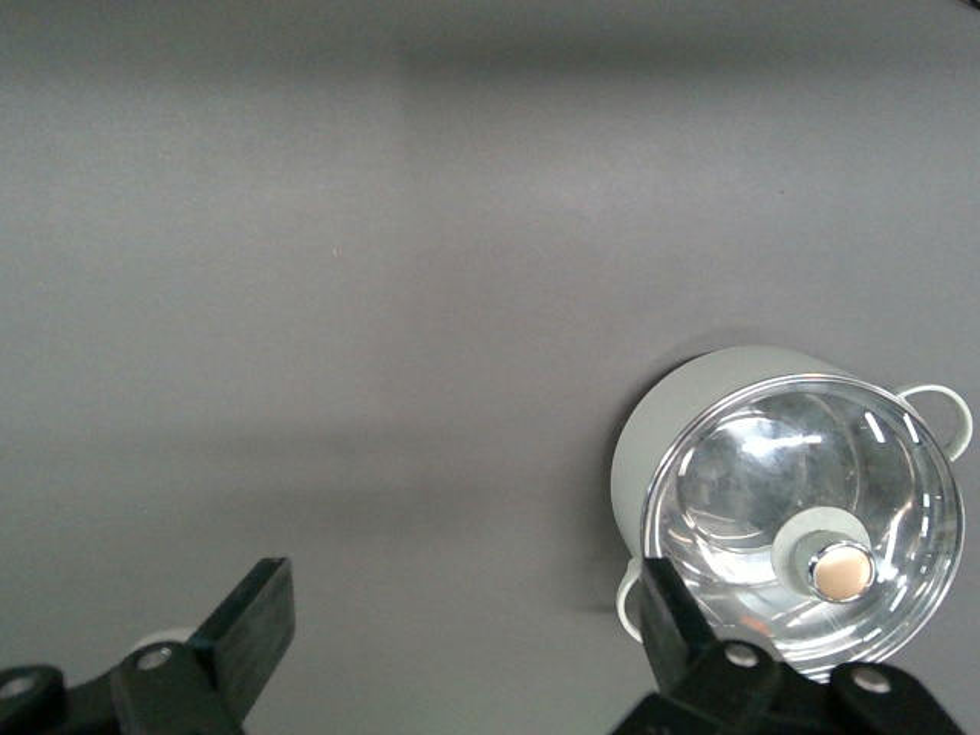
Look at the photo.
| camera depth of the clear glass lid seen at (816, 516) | 16.1in |
